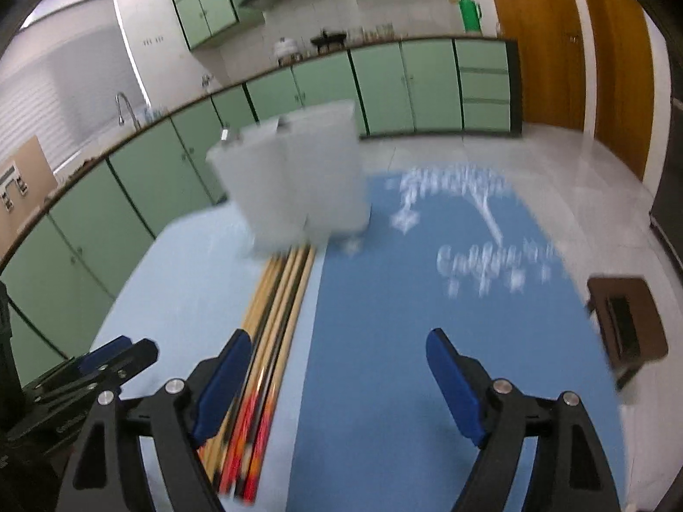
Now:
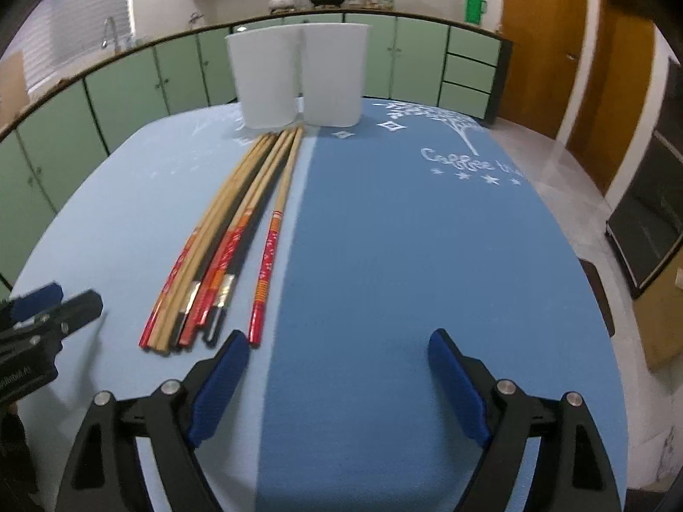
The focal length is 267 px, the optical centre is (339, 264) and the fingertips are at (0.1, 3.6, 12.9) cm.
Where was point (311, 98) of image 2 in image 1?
[313, 209]
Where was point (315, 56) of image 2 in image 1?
[302, 166]
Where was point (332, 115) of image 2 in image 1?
[338, 219]
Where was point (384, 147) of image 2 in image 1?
[396, 259]
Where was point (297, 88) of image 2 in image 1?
[295, 201]
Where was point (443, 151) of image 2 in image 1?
[462, 245]
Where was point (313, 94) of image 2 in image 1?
[312, 203]
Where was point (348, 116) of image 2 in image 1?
[355, 217]
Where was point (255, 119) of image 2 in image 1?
[263, 235]
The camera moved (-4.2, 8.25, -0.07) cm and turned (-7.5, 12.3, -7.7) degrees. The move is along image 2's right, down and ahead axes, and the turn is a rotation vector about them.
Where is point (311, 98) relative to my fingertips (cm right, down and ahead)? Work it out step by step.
Match in image 1: (313, 209)
Lens distortion: too large to triangulate
Depth by eye ≈ 24.7 cm
Right of the camera ≈ -3.0 cm
Down from the camera ≈ -17.9 cm
From the fingertips = (right, down, depth) − fingertips = (-3.0, -17.9, 24.7) − (0.1, 3.6, 12.9) = (-3.1, -21.5, 11.8) cm
Between the fingers? no
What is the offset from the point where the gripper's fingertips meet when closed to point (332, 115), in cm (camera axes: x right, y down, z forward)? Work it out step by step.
Match in image 1: (338, 219)
Lens distortion: too large to triangulate
Depth by eye ≈ 26.1 cm
Right of the camera ≈ -0.8 cm
Down from the camera ≈ -16.4 cm
From the fingertips = (right, down, depth) − fingertips = (-0.8, -16.4, 26.1) − (0.1, 3.6, 12.9) = (-0.9, -20.0, 13.2) cm
Between the fingers? no
